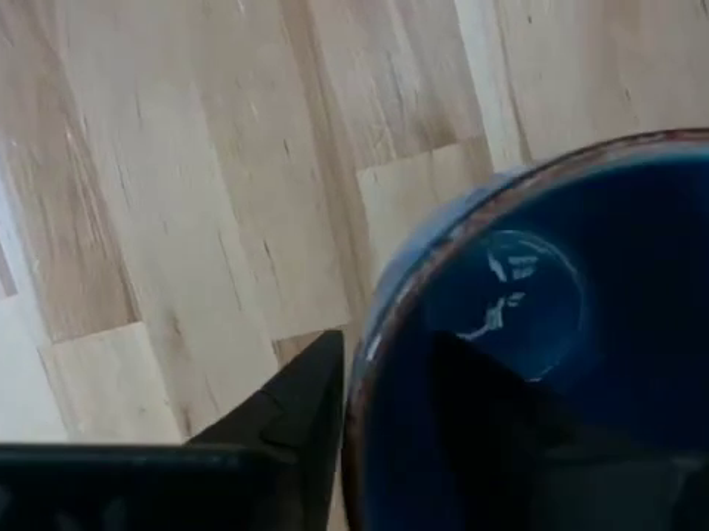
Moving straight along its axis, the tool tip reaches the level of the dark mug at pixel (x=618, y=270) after 4.0 centimeters.
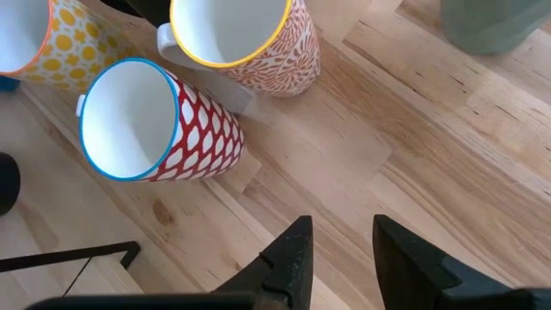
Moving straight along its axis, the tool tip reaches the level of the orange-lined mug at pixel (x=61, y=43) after 17.2 centimeters.
